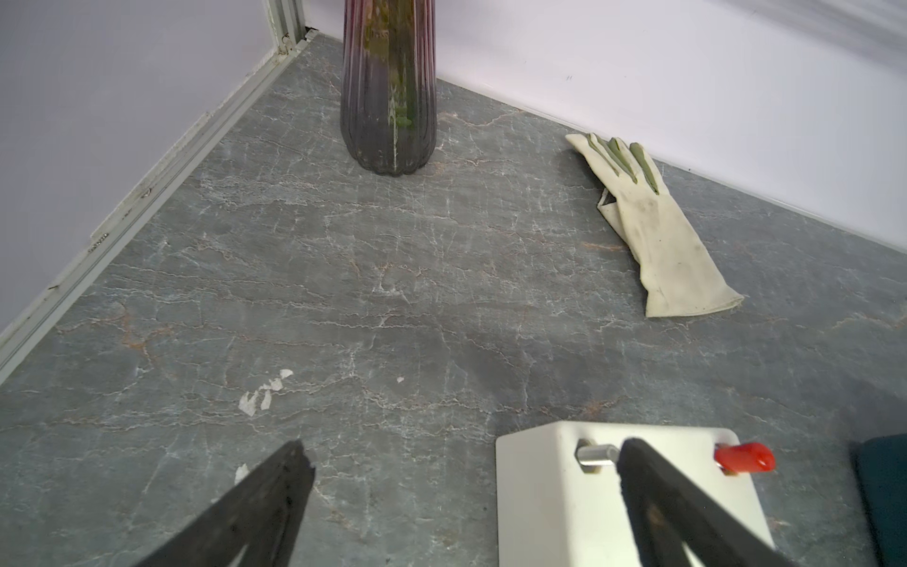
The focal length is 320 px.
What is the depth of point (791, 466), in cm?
29.5
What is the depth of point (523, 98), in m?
0.465
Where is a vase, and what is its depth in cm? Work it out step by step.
Location: (387, 98)
Opposite edges: (341, 88), (435, 88)
Span in the image = 435 − 341 = 94 px
Physical span ≈ 8.8 cm
Depth = focal length × physical span / span in the image = 320 × 8.8 / 94 = 30.0 cm
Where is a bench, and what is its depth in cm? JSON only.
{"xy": [393, 304], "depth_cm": 28.7}
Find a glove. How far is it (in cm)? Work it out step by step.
Location: (663, 241)
Opposite edges: (580, 133), (700, 314)
Span in the image = √((700 − 580)² + (314 − 133)²) = 217 px
Physical span ≈ 25.0 cm
Depth = focal length × physical span / span in the image = 320 × 25.0 / 217 = 36.9 cm
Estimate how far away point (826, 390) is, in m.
0.343
